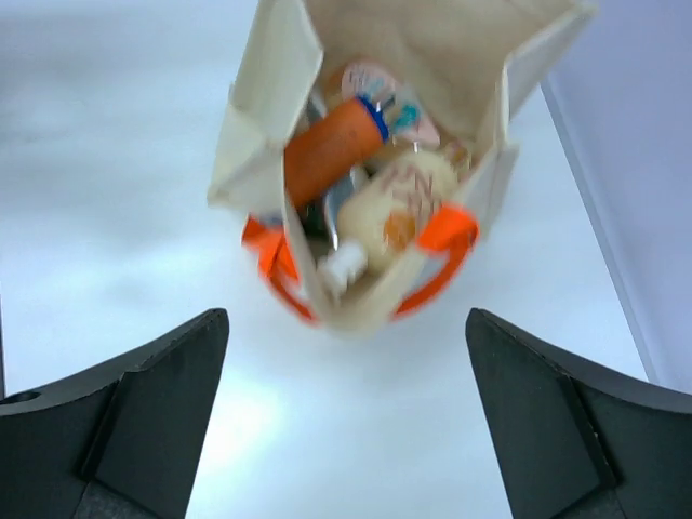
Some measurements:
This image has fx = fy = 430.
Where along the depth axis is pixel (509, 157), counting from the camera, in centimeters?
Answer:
32.0 cm.
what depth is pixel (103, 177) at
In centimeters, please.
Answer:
Approximately 47.7 cm.
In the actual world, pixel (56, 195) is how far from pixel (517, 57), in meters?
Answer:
0.479 m or so.
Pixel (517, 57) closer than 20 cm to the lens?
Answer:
no
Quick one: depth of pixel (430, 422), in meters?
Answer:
Close to 0.468 m.
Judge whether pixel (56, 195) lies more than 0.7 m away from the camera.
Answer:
no
